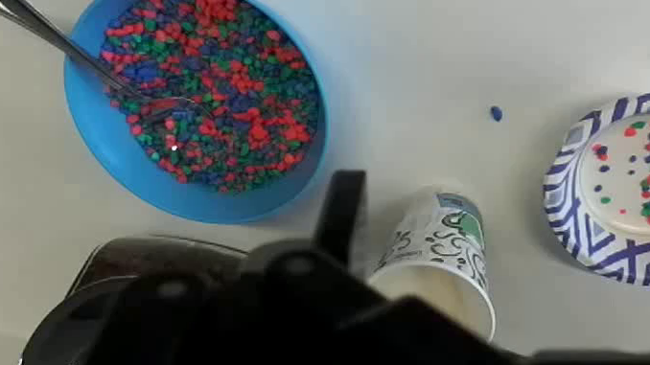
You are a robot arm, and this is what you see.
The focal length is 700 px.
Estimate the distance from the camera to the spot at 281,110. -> 47.9 cm
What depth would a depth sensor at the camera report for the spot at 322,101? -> 44.2 cm
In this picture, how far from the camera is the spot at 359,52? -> 48.5 cm
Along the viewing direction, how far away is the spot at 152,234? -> 62.5 cm
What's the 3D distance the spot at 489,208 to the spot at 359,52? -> 15.5 cm
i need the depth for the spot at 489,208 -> 52.5 cm
